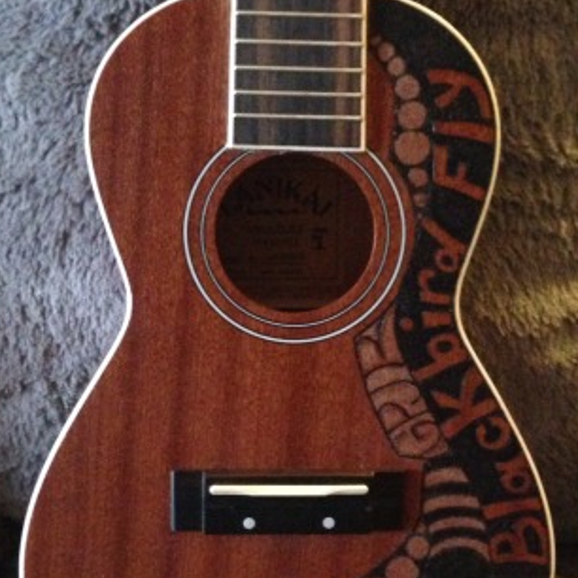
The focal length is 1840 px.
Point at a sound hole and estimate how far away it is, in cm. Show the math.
Pixel: (293, 233)
Opposite edges: (291, 152), (297, 312)
Apparent size = sqrt((297 - 291)**2 + (312 - 152)**2) = 160 px
Actual size ~ 6.0 cm
Distance = focal length * actual size / apparent size = 1840 * 6.0 / 160 = 69.0 cm
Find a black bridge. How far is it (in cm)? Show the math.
Pixel: (286, 503)
Opposite edges: (170, 503), (405, 503)
Apparent size = 405 - 170 = 235 px
Actual size ~ 8.3 cm
Distance = focal length * actual size / apparent size = 1840 * 8.3 / 235 = 65.0 cm
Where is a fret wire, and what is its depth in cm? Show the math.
Pixel: (291, 116)
Opposite edges: (233, 114), (361, 118)
Apparent size = sqrt((361 - 233)**2 + (118 - 114)**2) = 128 px
Actual size ~ 4.5 cm
Distance = focal length * actual size / apparent size = 1840 * 4.5 / 128 = 64.7 cm
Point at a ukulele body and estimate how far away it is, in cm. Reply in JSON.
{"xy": [289, 408], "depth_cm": 65.6}
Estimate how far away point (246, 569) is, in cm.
65.9
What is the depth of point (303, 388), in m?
0.656
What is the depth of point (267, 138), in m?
0.647
